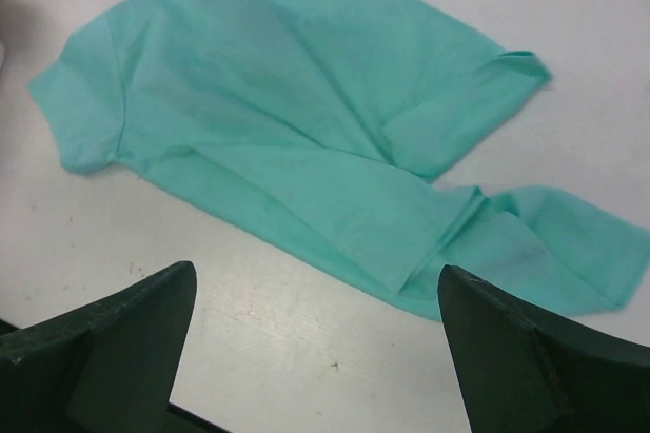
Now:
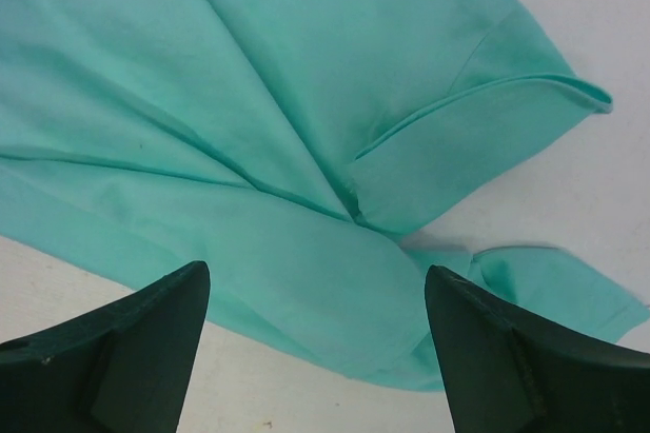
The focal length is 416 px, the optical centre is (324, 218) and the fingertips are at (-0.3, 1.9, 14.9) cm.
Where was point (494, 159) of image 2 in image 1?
[478, 120]
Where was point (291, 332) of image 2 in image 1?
[357, 259]
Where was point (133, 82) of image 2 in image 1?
[260, 94]
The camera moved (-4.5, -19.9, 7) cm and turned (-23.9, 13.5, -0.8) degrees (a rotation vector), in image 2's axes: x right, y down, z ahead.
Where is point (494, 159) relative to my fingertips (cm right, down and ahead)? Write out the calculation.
Match in image 1: (478, 120)
Lens distortion: small
Corrected for the turn = (478, 120) rotated by (23.9, -13.5, 0.8) degrees = (395, -81)
Shift in y = -81 - 159 = -240 px
Pixels from centre = -81 - 218 = -299 px
Depth = (focal length * move down - pixels from centre * move ahead) / shift = (416 * (-19.9) - (-299) * 7) / (-240) = (-8278.4 - (-2093)) / (-240) = -6185.4 / (-240) = 25.8 cm
Right of the camera = (x - centre x) * depth / focal length = (494 - 324) * 25.8 / 416 = 10.5 cm
Down from the camera = (y - centre y) * depth / focal length = (159 - 218) * 25.8 / 416 = -3.7 cm
Offset = (right, down, depth) - fingertips = (10.5, -3.7, 25.8) - (-0.3, 1.9, 14.9) = (10.8, -5.6, 10.9) cm
Would closing now pinch that exact spot? no
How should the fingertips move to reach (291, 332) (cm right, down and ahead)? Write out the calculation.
Match in image 1: (357, 259)
Lens distortion: small
Corrected for the turn = (357, 259) rotated by (23.9, -13.5, 0.8) degrees = (257, 79)
Shift in y = 79 - 332 = -253 px
Pixels from centre = 79 - 218 = -139 px
Depth = (focal length * move down - pixels from centre * move ahead) / shift = (416 * (-19.9) - (-139) * 7) / (-253) = (-8278.4 - (-973)) / (-253) = -7305.4 / (-253) = 28.9 cm
Right of the camera = (x - centre x) * depth / focal length = (291 - 324) * 28.9 / 416 = -2.3 cm
Down from the camera = (y - centre y) * depth / focal length = (332 - 218) * 28.9 / 416 = 7.9 cm
Offset = (right, down, depth) - fingertips = (-2.3, 7.9, 28.9) - (-0.3, 1.9, 14.9) = (-2.0, 6.0, 14.0) cm
Would closing now pinch that exact spot? no
